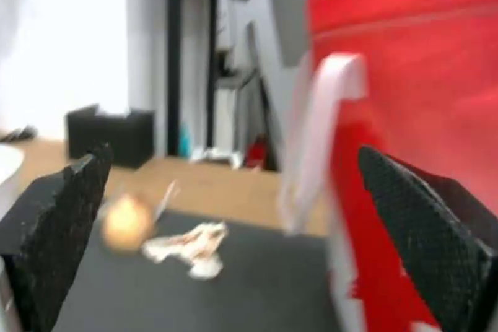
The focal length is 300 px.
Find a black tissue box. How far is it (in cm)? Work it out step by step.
Pixel: (90, 128)
Opposite edges: (67, 130), (154, 141)
Size in the image = sqrt((154 - 67)^2 + (141 - 130)^2) = 88 px
Physical size: about 22.4 cm
Depth = focal length * physical size / size in the image = 300 * 22.4 / 88 = 76.4 cm
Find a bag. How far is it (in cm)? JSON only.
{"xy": [410, 38], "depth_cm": 17.6}
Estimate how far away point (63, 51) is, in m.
0.893
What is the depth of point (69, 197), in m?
0.092
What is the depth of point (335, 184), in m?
0.245
